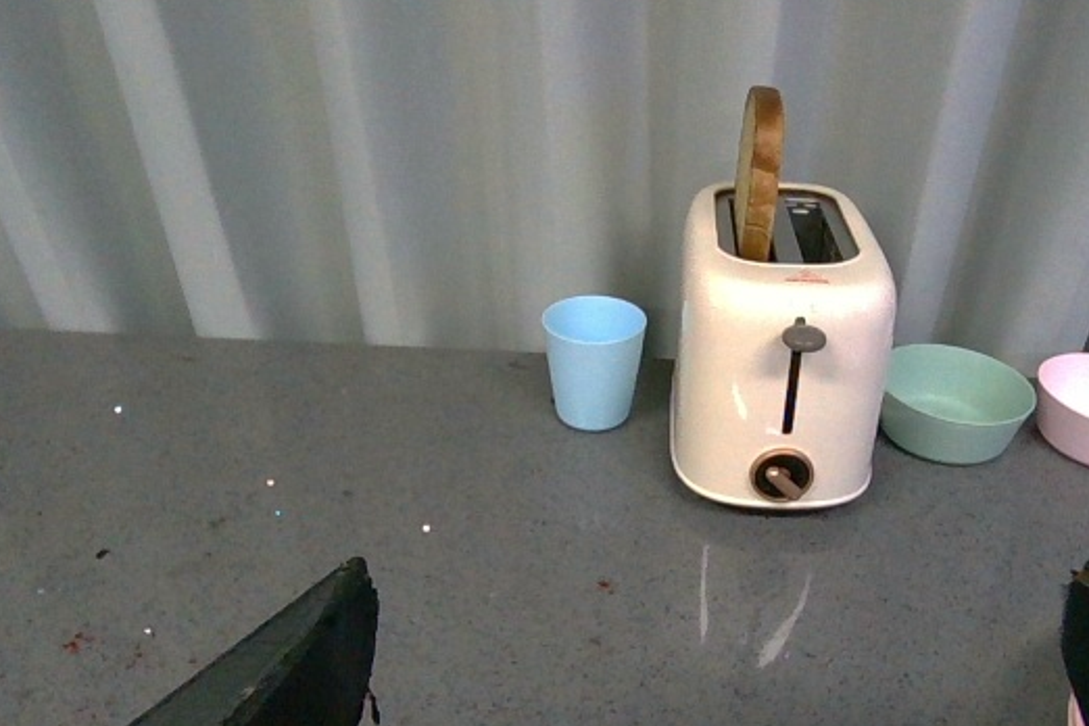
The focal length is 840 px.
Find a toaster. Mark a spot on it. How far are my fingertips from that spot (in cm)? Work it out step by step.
Where the fingertips would meet: at (714, 590), depth ~ 10.2 cm
Toaster: at (783, 349), depth ~ 48.5 cm
Ahead = object depth - fingertip depth = 48.5 - 10.2 = 38.3 cm
Right of the fingertips ~ 7.3 cm
Down from the fingertips ~ -6.0 cm
Total distance = sqrt(ahead**2 + right**2 + down**2) = sqrt(38.3**2 + 7.3**2 + (-6.0)**2) = 39.4 cm
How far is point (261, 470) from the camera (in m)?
0.592
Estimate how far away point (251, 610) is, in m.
0.476
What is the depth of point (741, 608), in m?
0.490
